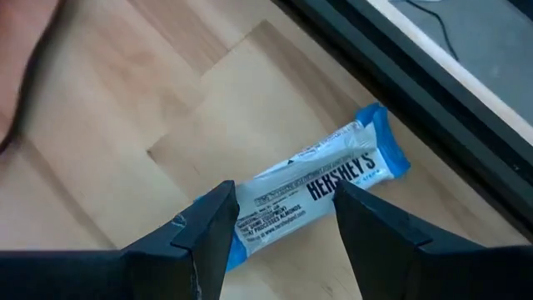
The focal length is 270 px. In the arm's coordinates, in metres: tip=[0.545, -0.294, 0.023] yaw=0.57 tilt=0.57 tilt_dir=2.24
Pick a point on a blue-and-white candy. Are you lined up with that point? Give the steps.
Blue-and-white candy: pixel (312, 187)
Going straight down, the gripper lands at: (291, 194)
Offset right in the picture: about 0.009 m
Offset up in the picture: about 0.003 m
Picture right, in the arm's axes = (cos(yaw), sin(yaw)) = (cos(0.57), sin(0.57)) = (0.842, 0.540)
Picture up, in the arm's axes = (-sin(yaw), cos(yaw)) = (-0.540, 0.842)
Move = offset right * picture right + offset up * picture up = 0.009 * (0.842, 0.540) + 0.003 * (-0.540, 0.842) = (0.006, 0.007) m
New position = tip + move = (0.545, -0.294) + (0.006, 0.007) = (0.551, -0.287) m
Length of the move = sqrt(0.006^2 + 0.007^2) = 0.009 m
Lined up (within 0.02 m)? 0.009 < 0.02, so yes
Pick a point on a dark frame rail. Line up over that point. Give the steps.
Dark frame rail: pixel (433, 92)
Going straight down, the gripper lands at: (291, 194)
Offset right in the picture: about 0.058 m
Offset up in the picture: about 0.041 m
Picture right, in the arm's axes = (cos(yaw), sin(yaw)) = (cos(0.57), sin(0.57)) = (0.842, 0.540)
Picture up, in the arm's axes = (-sin(yaw), cos(yaw)) = (-0.540, 0.842)
Move = offset right * picture right + offset up * picture up = 0.058 * (0.842, 0.540) + 0.041 * (-0.540, 0.842) = (0.027, 0.066) m
New position = tip + move = (0.545, -0.294) + (0.027, 0.066) = (0.572, -0.228) m
Length of the move = sqrt(0.027^2 + 0.066^2) = 0.071 m
Lined up already (within 0.02 m)? 0.071 >= 0.02, so no
